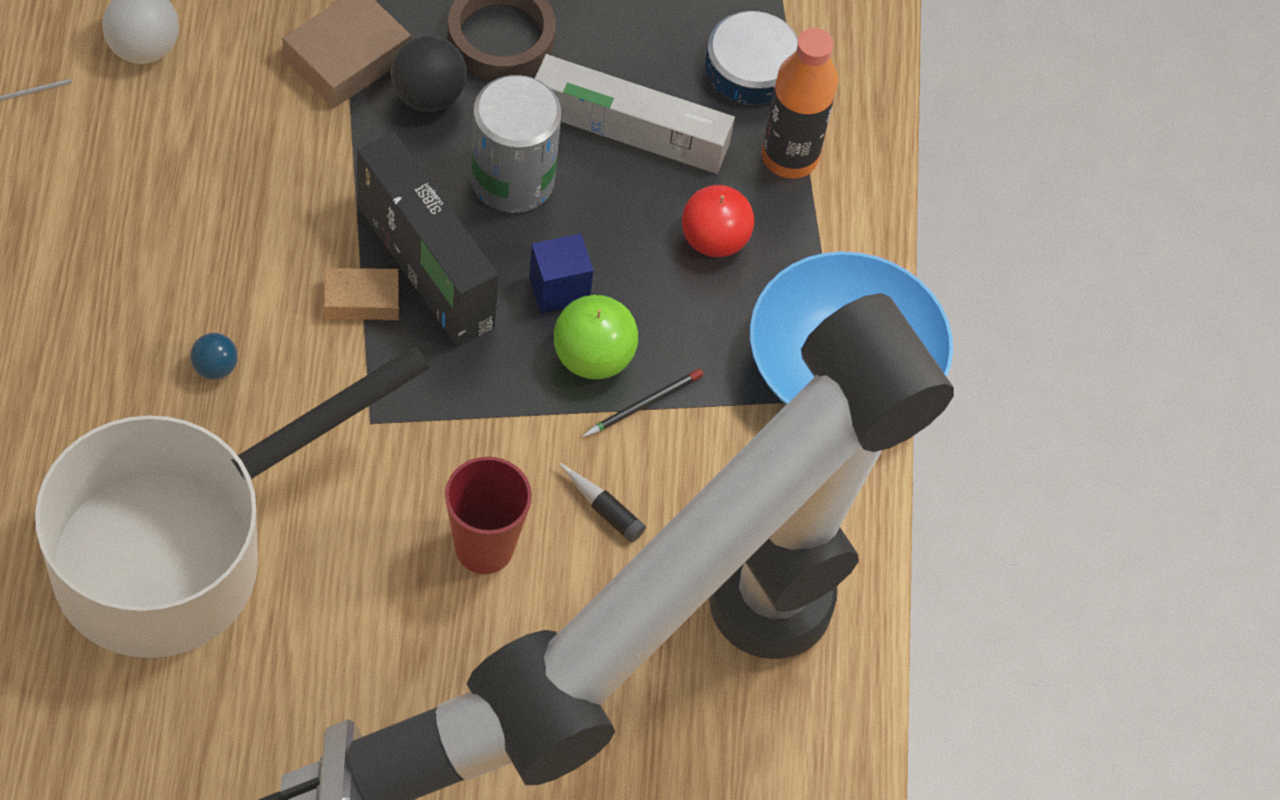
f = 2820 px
So how far is the block @ (560, 272) from the box @ (638, 114)?

About 0.6 ft apart.

So how far is the ball @ (140, 29) from the point at (1171, 604)?

About 4.1 ft apart.

So how far is the point at (118, 497) from the marker @ (608, 507)?

About 1.3 ft apart.

So how far is the point at (694, 1) from the point at (123, 609)?

About 2.7 ft apart.

So how far is the point at (762, 83) from the point at (419, 743)?

About 2.5 ft apart.

Estimate the distance between the camera and the ball @ (140, 29).

Approximately 8.1 ft.

Range to the block @ (560, 272)?

7.8 ft.

How far does the camera sit from the box @ (638, 114)?

Approximately 8.1 ft.

